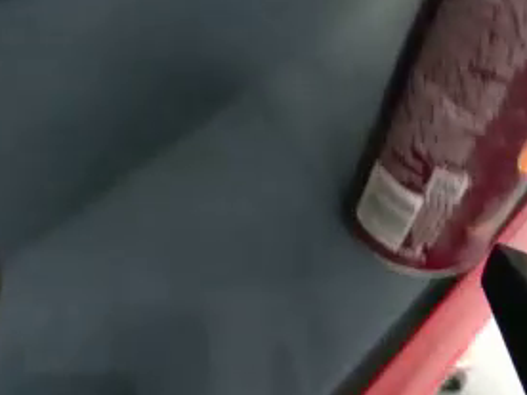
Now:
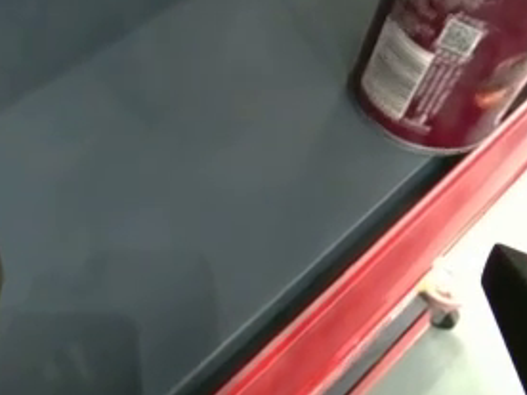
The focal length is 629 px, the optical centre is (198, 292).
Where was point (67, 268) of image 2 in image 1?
out of view
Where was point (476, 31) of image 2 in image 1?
[462, 181]
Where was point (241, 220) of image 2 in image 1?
[251, 355]
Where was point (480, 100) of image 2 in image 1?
[471, 231]
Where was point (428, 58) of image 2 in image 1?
[419, 200]
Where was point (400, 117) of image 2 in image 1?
[396, 248]
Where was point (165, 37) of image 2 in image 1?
[170, 174]
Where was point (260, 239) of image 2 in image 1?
[270, 374]
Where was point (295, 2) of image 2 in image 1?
[290, 135]
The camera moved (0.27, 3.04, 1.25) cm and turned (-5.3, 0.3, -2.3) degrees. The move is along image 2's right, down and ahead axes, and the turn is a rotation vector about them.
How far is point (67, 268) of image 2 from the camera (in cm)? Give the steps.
Match in image 1: out of view, so can't triangulate
Depth by eye ~ 23.1 cm
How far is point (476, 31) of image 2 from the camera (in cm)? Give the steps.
Match in image 1: (462, 181)
Lens distortion: small
Without the rotation = (462, 181) rotated by (5.3, -0.3, 2.3) degrees = (469, 131)
Parallax in y = 131 - 31 = 100 px
Pixels from centre = 131 - 292 = -161 px
Depth = (focal length * move down - pixels from centre * move ahead) / parallax = (629 * 3.04 - (-161) * 1.25) / 100 = (1912.16 - (-201.25)) / 100 = 2113.41 / 100 = 21.1 cm
